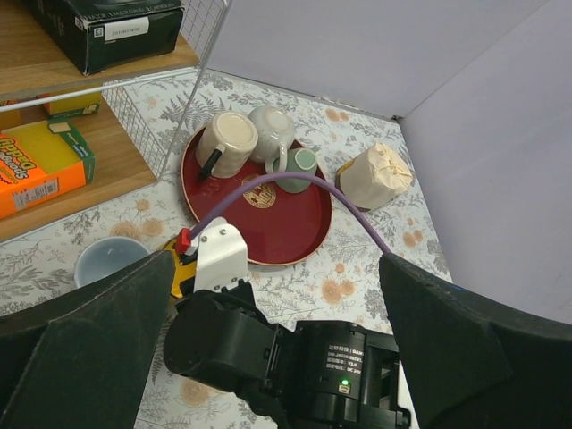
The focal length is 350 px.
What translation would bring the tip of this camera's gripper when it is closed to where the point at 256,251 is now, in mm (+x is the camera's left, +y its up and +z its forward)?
(36, -40, 450)

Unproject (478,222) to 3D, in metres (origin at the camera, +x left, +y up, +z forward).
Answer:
(-0.475, -0.013, 0.827)

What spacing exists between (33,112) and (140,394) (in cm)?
53.0

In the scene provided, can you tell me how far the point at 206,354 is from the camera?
229 millimetres

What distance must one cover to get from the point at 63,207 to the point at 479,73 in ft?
3.054

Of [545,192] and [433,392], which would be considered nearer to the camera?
[433,392]

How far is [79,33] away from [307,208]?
49.3 cm

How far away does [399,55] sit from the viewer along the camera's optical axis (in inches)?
31.94

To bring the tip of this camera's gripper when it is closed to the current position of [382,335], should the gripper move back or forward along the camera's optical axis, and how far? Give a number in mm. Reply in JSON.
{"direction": "forward", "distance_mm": 111}

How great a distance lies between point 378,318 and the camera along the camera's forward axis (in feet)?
2.222

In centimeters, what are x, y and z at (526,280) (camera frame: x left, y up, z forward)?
(-52.6, -13.2, 73.5)

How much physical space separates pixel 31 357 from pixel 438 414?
0.098 metres

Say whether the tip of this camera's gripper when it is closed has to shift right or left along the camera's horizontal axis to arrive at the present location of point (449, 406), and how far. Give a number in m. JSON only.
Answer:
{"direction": "right", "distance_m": 0.045}

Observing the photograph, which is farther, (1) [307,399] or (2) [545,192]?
(2) [545,192]

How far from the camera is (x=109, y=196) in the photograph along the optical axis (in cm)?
50.9

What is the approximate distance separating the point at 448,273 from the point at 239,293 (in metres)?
0.660

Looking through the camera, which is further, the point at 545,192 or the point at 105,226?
the point at 545,192

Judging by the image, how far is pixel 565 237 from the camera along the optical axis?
2.234ft

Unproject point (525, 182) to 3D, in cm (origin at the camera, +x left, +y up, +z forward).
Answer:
(-53.0, 7.5, 74.4)

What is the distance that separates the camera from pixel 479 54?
2.768 ft

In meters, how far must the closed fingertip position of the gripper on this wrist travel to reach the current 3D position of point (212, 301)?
0.124

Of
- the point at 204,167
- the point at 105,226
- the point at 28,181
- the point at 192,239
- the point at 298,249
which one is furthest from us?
the point at 298,249

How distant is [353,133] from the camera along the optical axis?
88.2cm

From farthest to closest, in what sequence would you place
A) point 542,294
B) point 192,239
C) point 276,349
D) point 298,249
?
point 542,294 > point 298,249 > point 192,239 > point 276,349

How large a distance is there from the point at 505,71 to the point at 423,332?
3.003 feet

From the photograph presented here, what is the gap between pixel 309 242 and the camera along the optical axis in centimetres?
66.1

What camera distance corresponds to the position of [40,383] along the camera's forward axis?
6.7cm
